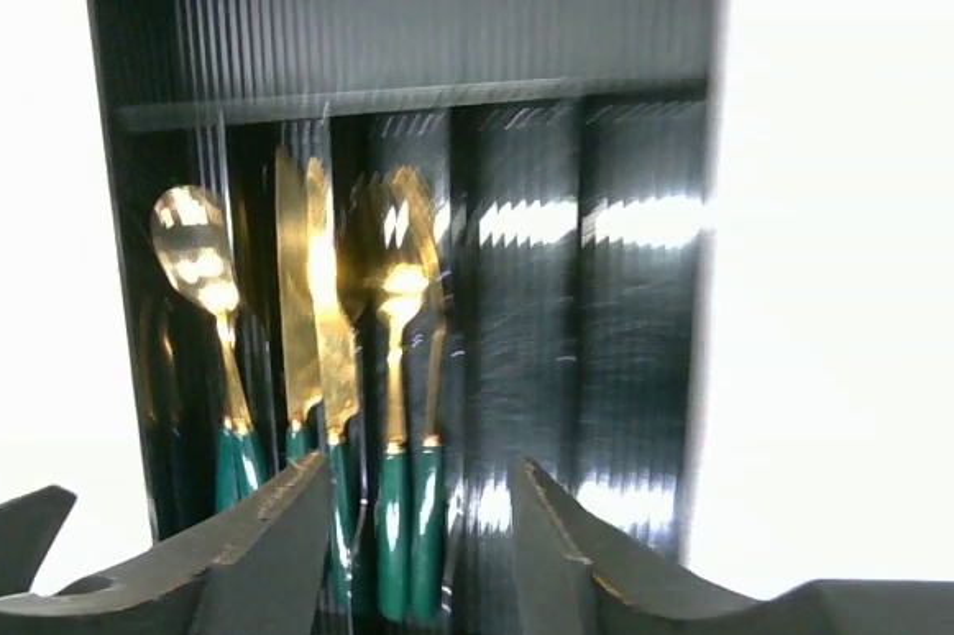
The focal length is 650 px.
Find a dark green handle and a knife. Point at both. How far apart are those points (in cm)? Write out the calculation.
Dark green handle: at (431, 493), depth ≈ 27.4 cm
Knife: at (335, 337), depth ≈ 27.3 cm
Offset in the image plane ≈ 7.7 cm
Depth offset = 27.4 − 27.3 = 0.1 cm
Total distance = √(offset in the image plane² + depth offset²) = √(7.7² + 0.1²) = 7.7 cm
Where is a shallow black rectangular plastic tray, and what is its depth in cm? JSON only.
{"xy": [544, 114], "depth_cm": 23.7}
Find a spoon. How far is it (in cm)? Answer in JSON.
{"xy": [189, 230], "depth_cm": 25.6}
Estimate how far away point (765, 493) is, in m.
0.251
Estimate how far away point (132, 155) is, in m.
0.247
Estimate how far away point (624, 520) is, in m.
0.264
